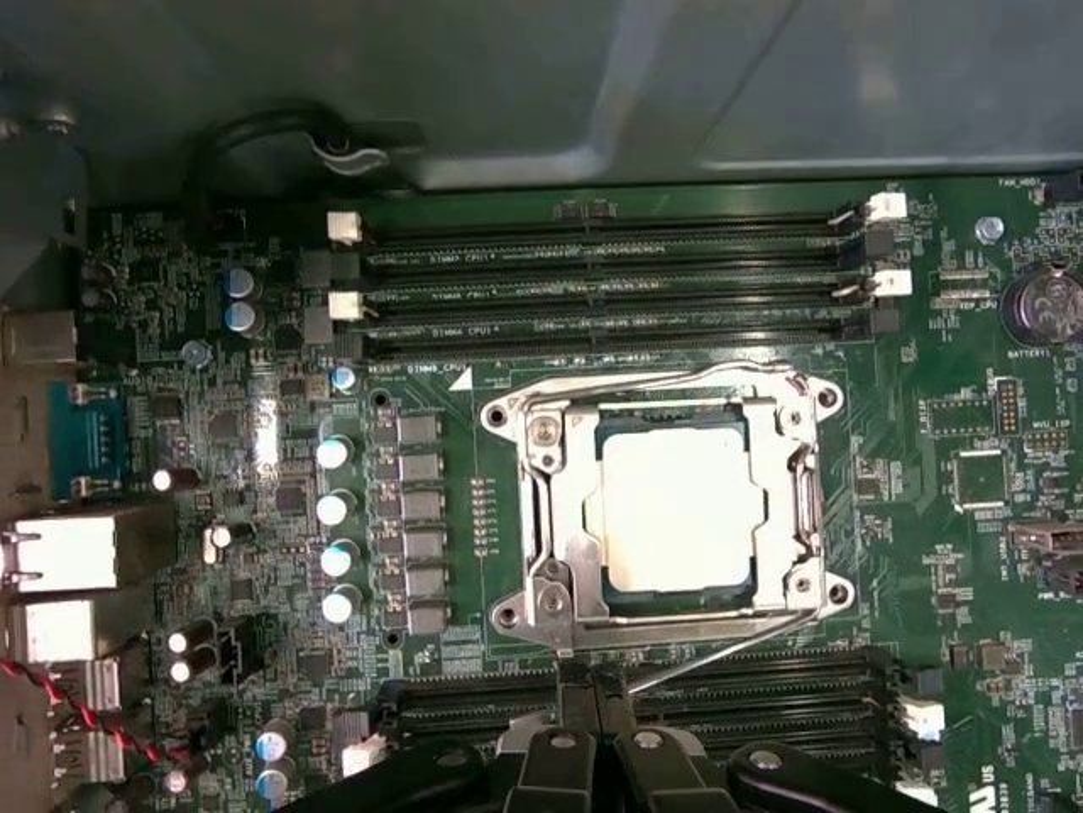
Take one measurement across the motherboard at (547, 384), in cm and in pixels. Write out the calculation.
True span ≈ 14.3 cm
Edge pixels: (547, 190), (547, 708)
Span in pixels = 708 − 190 = 518 px
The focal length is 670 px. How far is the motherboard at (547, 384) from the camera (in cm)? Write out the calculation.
Distance from the camera = focal length × true span / span in pixels = 670 × 14.3 / 518 = 18.5 cm
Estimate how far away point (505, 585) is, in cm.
18.6
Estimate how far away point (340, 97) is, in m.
0.14
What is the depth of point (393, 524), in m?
0.18
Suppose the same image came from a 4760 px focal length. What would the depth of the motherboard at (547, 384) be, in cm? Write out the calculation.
Distance from the camera = focal length × true span / span in pixels = 4760 × 14.3 / 518 = 131.4 cm
